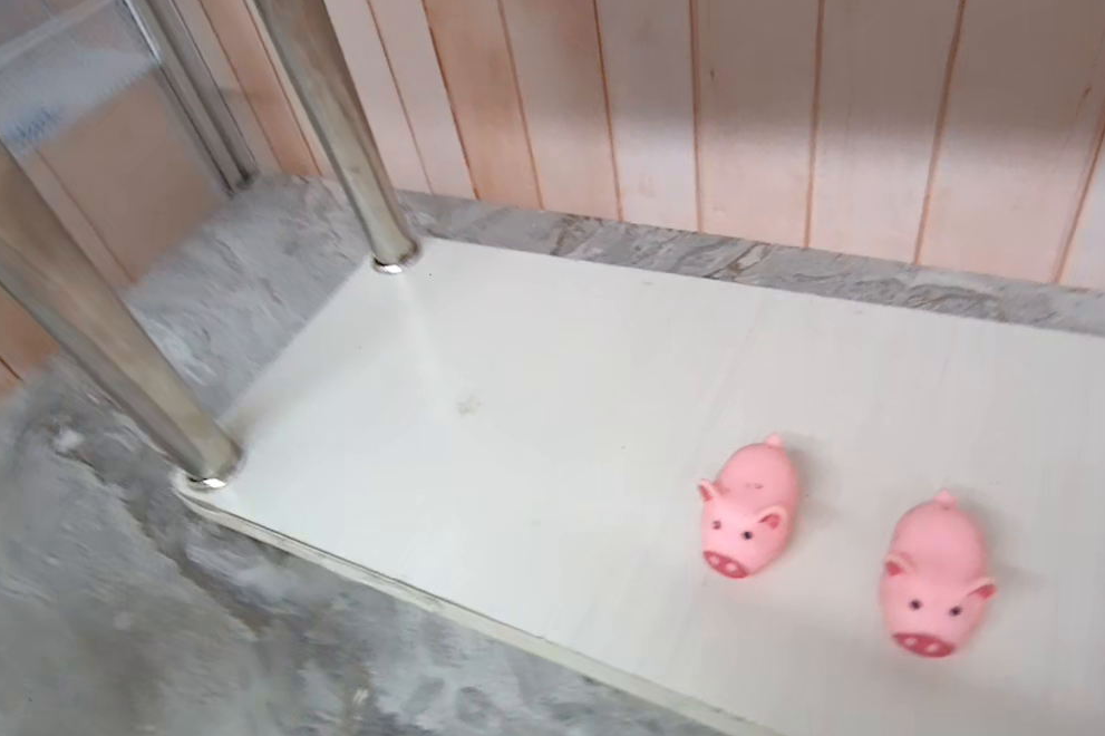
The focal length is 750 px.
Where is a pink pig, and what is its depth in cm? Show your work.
Location: (938, 587)
Edge pixels: (880, 588), (988, 563)
Span in the image = √((988 - 880)² + (588 - 563)²) = 111 px
Actual span ≈ 3.4 cm
Distance = focal length · actual span / span in the image = 750 · 3.4 / 111 = 23.0 cm
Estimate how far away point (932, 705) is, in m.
0.239
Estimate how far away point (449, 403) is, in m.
0.372
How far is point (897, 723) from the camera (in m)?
0.238
